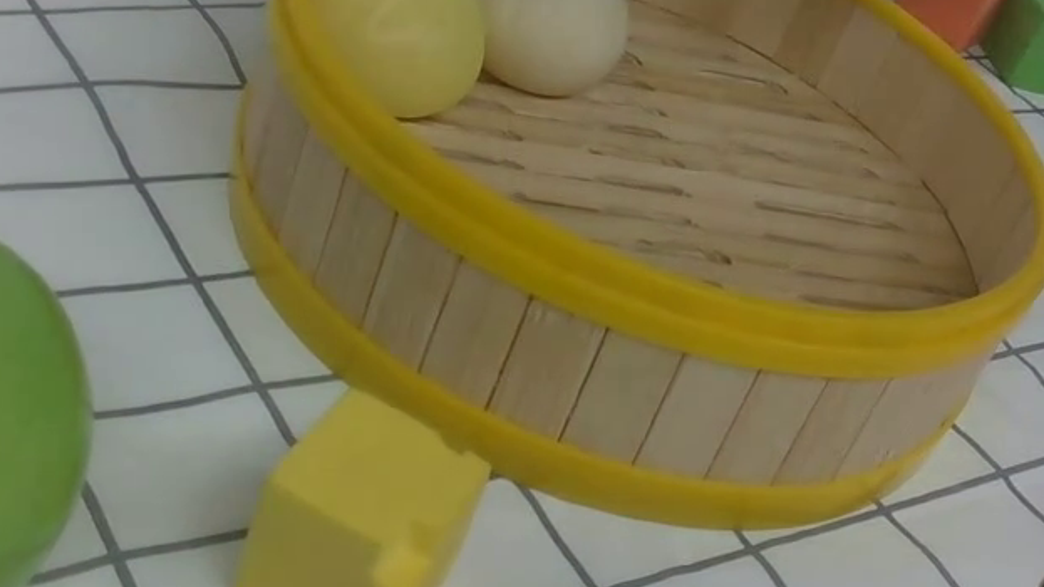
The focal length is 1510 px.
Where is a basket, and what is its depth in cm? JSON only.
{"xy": [686, 289], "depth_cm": 31.6}
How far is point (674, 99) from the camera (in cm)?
46.1
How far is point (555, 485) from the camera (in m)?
0.35
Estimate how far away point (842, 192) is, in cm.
45.0
